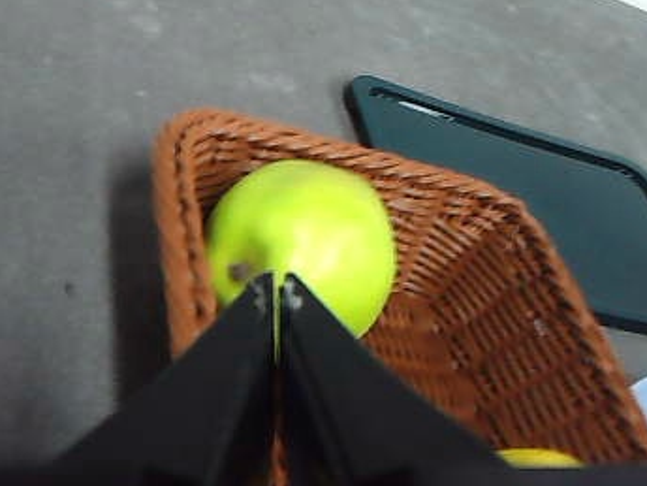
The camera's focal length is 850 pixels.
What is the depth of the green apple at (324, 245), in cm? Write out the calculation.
True size: about 6.9 cm
Endpoints: (210, 219), (393, 262)
Size in pixels = sqrt((393 - 210)^2 + (262 - 219)^2) = 188 px
Depth = focal length * true size / size in pixels = 850 * 6.9 / 188 = 31.2 cm
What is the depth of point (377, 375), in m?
0.097
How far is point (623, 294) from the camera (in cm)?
50.8
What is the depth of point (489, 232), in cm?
40.0
